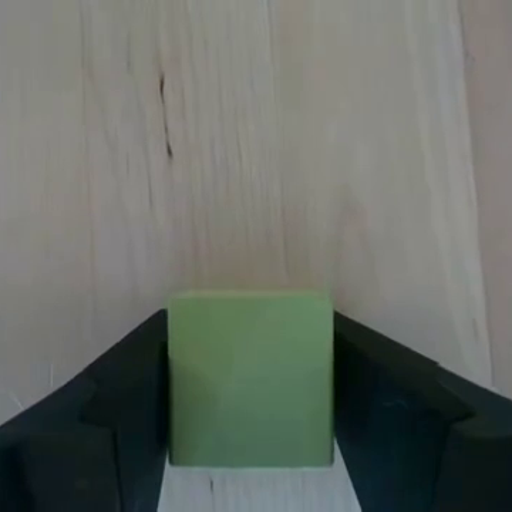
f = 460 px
Side to side, the width of the light green block is about 2.8 centimeters.
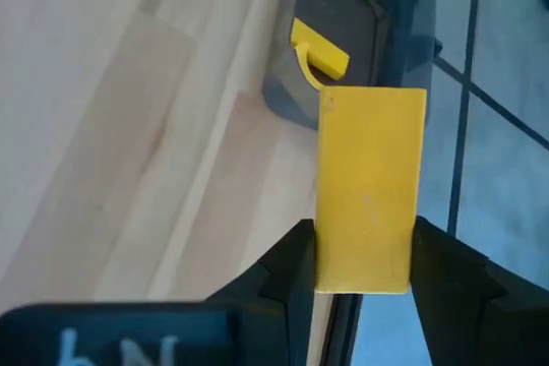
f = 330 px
Side to side, the width of the yellow block is about 2.9 centimeters.
